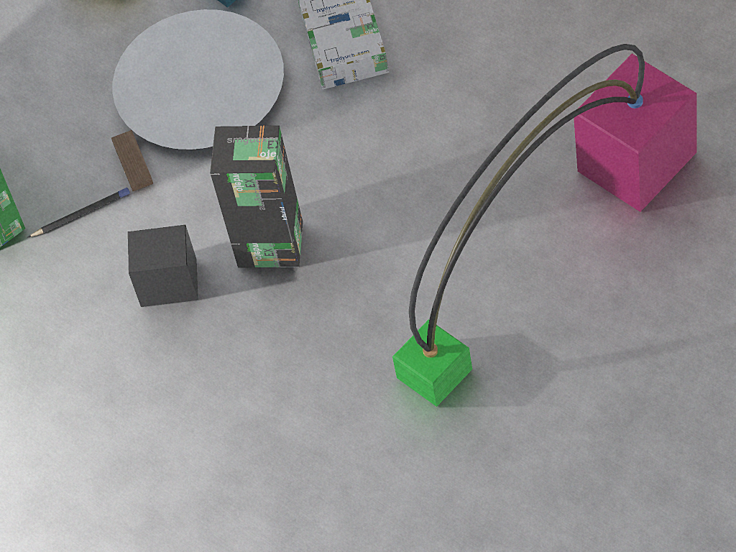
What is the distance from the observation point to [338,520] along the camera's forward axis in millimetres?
2706

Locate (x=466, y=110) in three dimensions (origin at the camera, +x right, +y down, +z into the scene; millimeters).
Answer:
(120, -201, 2982)

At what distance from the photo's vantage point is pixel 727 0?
9.930 feet

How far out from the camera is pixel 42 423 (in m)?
2.815

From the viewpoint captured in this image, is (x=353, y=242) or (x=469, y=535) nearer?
(x=469, y=535)

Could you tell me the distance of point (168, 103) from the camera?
3034mm

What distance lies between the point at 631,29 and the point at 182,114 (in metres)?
0.562

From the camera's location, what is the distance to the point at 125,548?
2.718 metres

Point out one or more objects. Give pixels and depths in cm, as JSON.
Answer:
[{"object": "pencil", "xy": [81, 212], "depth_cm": 295.7}]

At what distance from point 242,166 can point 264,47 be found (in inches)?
14.25

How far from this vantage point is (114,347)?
2.858 m

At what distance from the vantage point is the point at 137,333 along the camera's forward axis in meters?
2.865

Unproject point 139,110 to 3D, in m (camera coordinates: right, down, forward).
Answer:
(-0.282, -0.204, 3.024)

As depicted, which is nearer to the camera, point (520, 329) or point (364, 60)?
point (520, 329)

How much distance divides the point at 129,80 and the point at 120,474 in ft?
1.793

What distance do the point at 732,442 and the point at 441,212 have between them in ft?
1.494

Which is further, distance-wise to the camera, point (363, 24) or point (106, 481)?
point (363, 24)

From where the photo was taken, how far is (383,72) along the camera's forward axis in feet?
9.918
